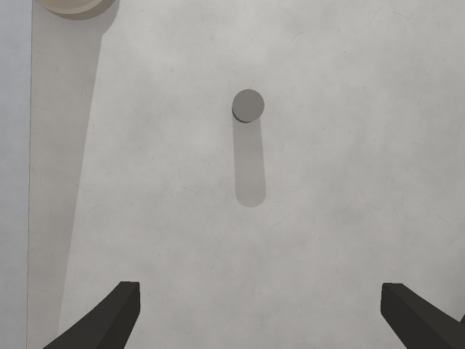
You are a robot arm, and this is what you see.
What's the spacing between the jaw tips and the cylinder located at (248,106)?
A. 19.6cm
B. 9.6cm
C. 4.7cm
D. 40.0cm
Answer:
A
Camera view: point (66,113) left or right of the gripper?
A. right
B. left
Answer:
B
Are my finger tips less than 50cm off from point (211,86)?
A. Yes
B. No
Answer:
A
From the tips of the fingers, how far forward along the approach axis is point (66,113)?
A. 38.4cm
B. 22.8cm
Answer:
B
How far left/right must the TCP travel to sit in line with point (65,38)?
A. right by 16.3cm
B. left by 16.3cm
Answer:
B
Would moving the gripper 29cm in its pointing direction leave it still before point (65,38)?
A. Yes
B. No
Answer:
B
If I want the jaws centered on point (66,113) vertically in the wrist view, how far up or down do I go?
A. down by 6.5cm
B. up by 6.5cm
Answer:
B
